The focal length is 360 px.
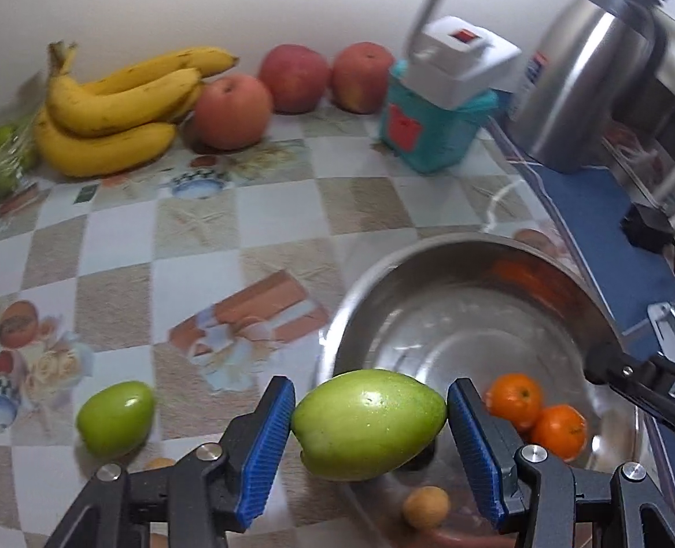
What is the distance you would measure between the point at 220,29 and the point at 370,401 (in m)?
0.41

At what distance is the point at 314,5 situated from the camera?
1.057 feet

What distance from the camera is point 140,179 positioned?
0.28 m

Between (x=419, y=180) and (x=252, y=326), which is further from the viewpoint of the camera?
(x=419, y=180)

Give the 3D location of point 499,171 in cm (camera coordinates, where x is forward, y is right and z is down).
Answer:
(33.6, 16.8, -11.0)

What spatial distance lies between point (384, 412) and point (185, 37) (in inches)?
16.44

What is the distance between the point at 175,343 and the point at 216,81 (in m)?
0.23

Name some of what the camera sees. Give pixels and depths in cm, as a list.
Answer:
- bench (141, 241): 24.0 cm

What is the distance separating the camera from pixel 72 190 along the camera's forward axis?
0.862 feet

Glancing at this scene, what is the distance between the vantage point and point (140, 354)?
0.20 m

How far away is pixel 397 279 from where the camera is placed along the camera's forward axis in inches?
8.68

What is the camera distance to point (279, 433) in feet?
0.32

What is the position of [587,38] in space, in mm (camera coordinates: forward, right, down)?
(246, 257, -259)

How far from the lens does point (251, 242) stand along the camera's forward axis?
0.823 feet

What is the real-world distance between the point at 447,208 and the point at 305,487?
0.24 m

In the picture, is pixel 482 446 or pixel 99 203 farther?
pixel 99 203

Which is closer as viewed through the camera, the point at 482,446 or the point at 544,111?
the point at 482,446

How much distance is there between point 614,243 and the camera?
311 mm
